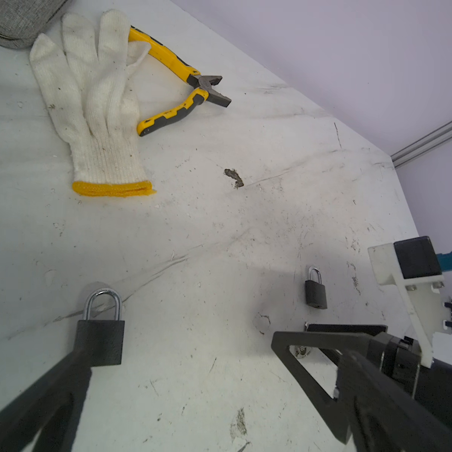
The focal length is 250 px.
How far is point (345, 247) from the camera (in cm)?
42.5
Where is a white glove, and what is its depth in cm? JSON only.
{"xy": [88, 95], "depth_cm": 23.8}
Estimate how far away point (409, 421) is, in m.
0.063
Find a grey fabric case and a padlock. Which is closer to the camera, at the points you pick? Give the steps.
Grey fabric case: at (10, 22), depth ≈ 20.8 cm
Padlock: at (314, 287), depth ≈ 32.6 cm
Compare the depths: 20.8 < 32.6
Answer: grey fabric case
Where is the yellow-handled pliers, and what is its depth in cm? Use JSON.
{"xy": [204, 93], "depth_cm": 33.2}
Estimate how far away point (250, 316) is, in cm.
26.9
